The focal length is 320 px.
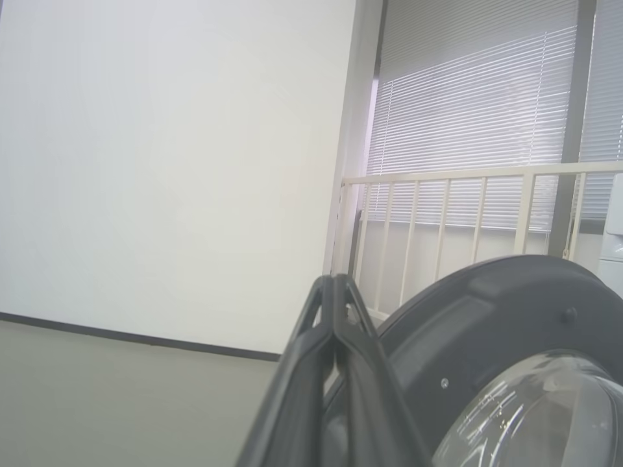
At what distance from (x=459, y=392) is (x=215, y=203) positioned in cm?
140.8

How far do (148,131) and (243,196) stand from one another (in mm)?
510

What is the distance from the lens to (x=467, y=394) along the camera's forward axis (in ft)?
0.731

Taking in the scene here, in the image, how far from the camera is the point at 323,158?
1458 mm

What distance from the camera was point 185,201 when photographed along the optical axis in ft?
4.914

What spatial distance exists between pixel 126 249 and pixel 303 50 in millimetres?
1213

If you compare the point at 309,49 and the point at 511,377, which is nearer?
the point at 511,377

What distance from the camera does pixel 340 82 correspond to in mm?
1413

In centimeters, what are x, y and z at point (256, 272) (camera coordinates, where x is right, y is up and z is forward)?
(-25.3, -18.3, 151.1)

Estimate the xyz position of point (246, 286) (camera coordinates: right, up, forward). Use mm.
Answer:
(-295, -247, 1515)

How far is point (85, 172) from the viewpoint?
4.951ft

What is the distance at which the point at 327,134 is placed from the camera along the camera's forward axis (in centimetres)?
144.4

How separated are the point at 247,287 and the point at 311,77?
1009 millimetres

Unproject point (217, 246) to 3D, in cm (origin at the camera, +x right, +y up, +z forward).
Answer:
(-43.0, -6.2, 150.9)

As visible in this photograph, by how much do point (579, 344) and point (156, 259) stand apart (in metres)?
1.585

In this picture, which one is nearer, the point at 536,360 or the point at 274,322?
the point at 536,360

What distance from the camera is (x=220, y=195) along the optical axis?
1489 mm

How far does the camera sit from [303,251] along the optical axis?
1502 mm

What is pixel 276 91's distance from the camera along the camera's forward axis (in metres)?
1.428

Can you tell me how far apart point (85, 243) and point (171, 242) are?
1.326ft
